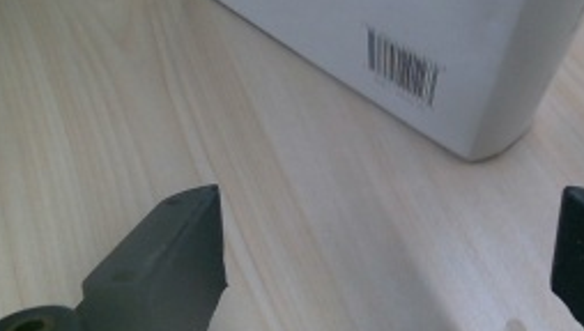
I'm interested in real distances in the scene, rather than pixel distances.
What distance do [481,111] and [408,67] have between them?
2.6 cm

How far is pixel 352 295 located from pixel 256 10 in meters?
0.115

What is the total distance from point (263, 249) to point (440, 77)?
0.257ft

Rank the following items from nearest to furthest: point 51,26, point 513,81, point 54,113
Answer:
point 513,81 → point 54,113 → point 51,26

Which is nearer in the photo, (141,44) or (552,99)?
(552,99)

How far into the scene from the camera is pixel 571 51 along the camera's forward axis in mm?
185

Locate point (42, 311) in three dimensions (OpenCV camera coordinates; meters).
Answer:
(-0.033, 0.020, 0.069)

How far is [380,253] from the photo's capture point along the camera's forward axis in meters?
0.159

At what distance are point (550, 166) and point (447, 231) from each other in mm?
44

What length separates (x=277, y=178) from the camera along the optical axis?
17.7 centimetres

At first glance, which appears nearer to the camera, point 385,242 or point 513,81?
point 513,81

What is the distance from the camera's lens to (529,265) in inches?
5.89

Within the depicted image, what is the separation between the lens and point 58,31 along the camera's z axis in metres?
0.226

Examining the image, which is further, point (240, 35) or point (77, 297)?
point (240, 35)

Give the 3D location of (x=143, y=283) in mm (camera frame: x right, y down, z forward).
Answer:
(-20, 16, 70)

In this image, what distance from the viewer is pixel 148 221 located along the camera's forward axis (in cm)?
8.8

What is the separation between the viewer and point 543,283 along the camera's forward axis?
0.480 ft

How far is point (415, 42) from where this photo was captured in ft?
0.470

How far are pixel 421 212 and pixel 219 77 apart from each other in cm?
9.6

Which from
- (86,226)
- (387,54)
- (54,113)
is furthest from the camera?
(54,113)

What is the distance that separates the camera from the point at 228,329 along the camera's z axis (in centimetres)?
15.4

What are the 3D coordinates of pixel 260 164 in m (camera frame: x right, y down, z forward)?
(-0.010, 0.000, 0.181)

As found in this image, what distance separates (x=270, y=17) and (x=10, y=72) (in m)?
0.110
